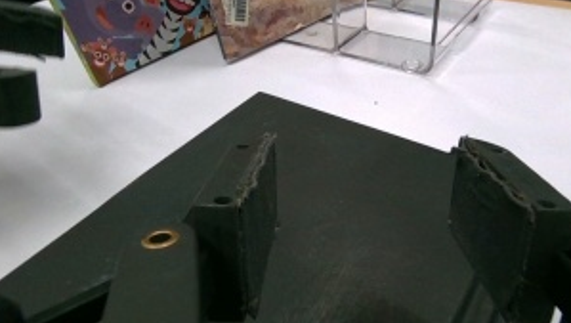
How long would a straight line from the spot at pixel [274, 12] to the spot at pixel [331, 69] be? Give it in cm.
Estimated: 7.6 cm.
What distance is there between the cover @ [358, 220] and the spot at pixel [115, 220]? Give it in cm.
Roughly 9.2 cm in a straight line.
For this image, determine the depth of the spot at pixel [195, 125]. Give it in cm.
I'd say 27.9 cm.
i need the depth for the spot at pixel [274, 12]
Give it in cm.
Looks like 34.3 cm.
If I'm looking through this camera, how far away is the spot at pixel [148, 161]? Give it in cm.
The depth is 25.7 cm.
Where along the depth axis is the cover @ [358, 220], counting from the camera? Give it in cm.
About 14.8 cm from the camera.
